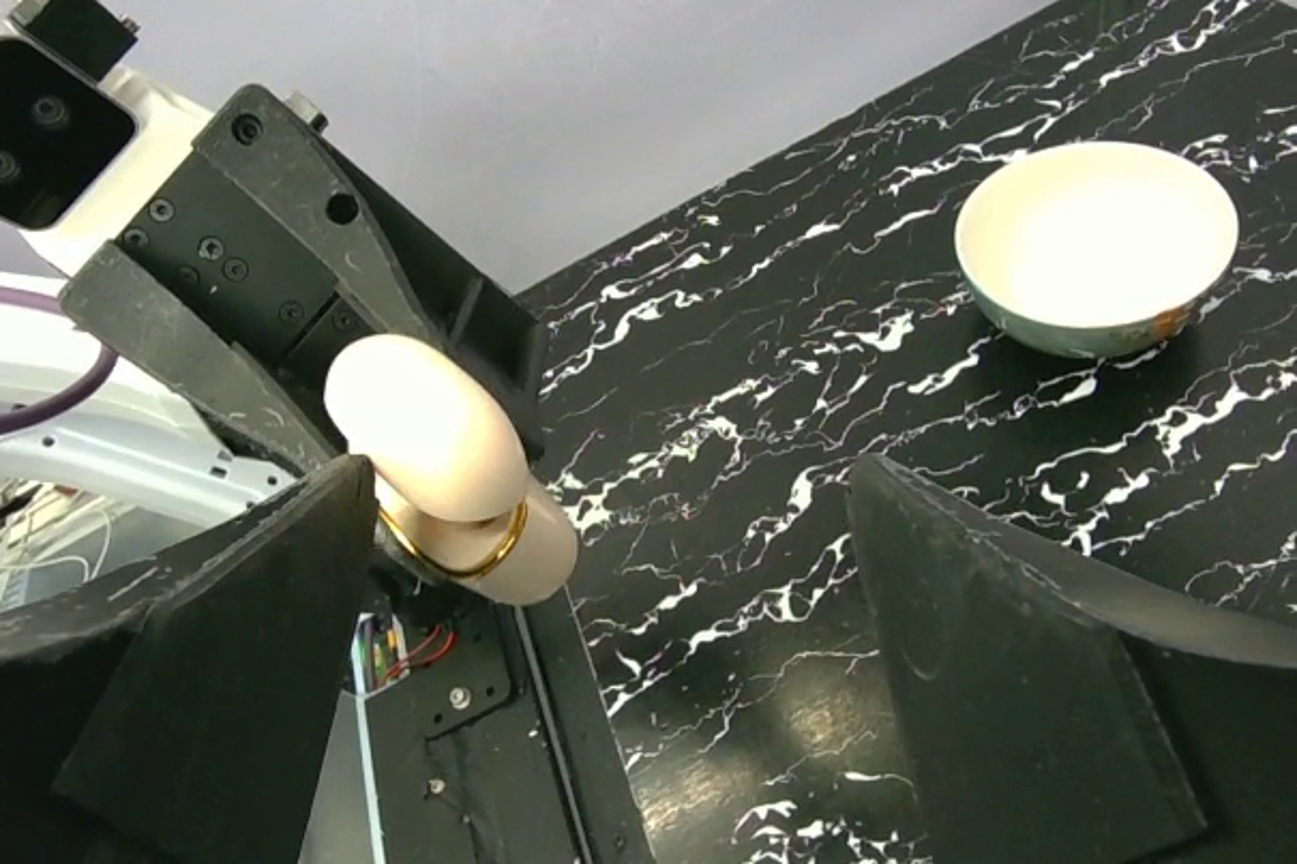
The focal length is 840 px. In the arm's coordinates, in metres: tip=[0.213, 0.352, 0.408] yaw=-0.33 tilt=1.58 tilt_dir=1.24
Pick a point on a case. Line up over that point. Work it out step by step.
Case: at (464, 466)
Where the gripper would land: (885, 857)
Gap right in the image ≈ -0.019 m
Gap up in the image ≈ -0.006 m, after correcting for the viewing angle (in raw pixels, the point is above the landing spot)
Image right, in the arm's axes = (cos(yaw), sin(yaw)) = (cos(-0.33), sin(-0.33)) = (0.946, -0.324)
Image up, in the arm's axes = (-sin(yaw), cos(yaw)) = (0.324, 0.946)
Move = gap right × image right + gap up × image up = -0.019 × (0.946, -0.324) + (-0.006) × (0.324, 0.946) = (-0.020, 0.000) m
Goal = tip + move = (0.213, 0.352) + (-0.020, 0.000) = (0.193, 0.352) m
Length of the move = √((-0.020)² + 0.000²) = 0.02000 m
Already lined up (within 0.02 m)? 0.02000 ≥ 0.02, so no
